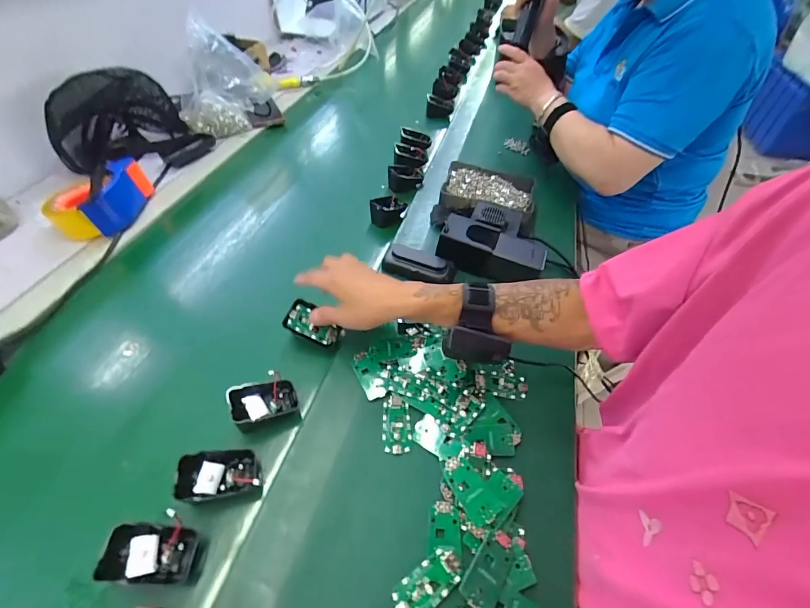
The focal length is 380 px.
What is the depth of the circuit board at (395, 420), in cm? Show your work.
Opposite edges: (397, 394), (397, 455)
True size ≈ 6.7 cm
Size in the image = 455 − 394 = 61 px
Depth = focal length × true size / size in the image = 380 × 6.7 / 61 = 41.7 cm
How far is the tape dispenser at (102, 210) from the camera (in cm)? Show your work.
Opposite edges: (58, 230), (148, 178)
True size ≈ 16.9 cm
Size in the image = √((148 − 58)² + (230 − 178)²) = 104 px
Depth = focal length × true size / size in the image = 380 × 16.9 / 104 = 61.7 cm
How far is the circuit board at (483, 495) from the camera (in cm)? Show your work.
Opposite edges: (443, 479), (520, 479)
True size ≈ 7.7 cm
Size in the image = 520 − 443 = 77 px
Depth = focal length × true size / size in the image = 380 × 7.7 / 77 = 38.0 cm
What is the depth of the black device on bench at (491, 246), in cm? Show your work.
Opposite edges: (441, 228), (546, 257)
True size ≈ 17.0 cm
Size in the image = √((546 − 441)² + (257 − 228)²) = 109 px
Depth = focal length × true size / size in the image = 380 × 17.0 / 109 = 59.3 cm
